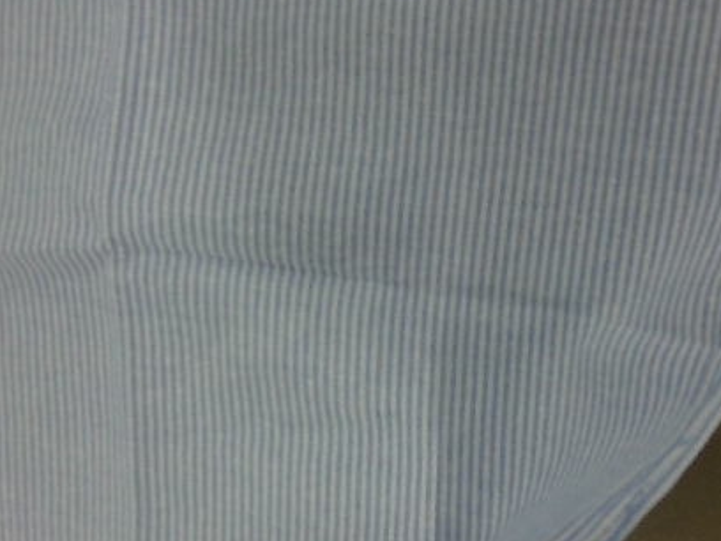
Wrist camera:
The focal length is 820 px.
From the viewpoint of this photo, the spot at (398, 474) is 206 mm away.
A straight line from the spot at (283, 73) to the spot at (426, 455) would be 99 mm long.
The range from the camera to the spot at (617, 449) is 188 mm.
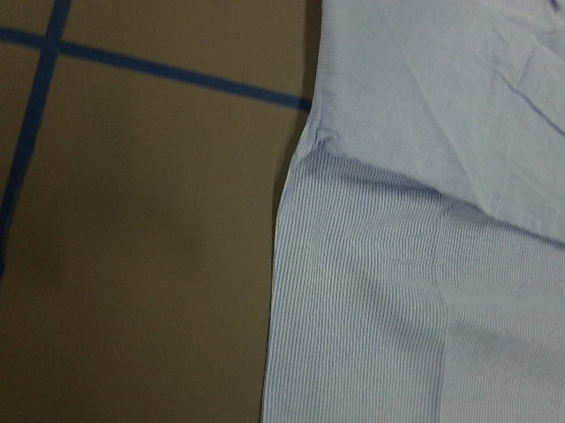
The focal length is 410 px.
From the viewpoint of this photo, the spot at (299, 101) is 300 mm away.
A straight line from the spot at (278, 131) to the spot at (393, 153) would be 91 mm long.
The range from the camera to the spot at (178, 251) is 264 mm.
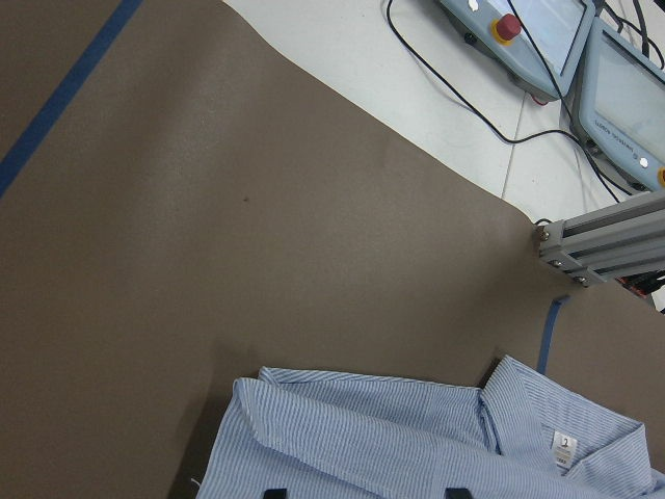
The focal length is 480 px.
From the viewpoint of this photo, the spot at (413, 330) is 352 mm away.
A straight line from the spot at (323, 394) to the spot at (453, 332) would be 119 mm long.
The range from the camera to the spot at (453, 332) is 369 mm.
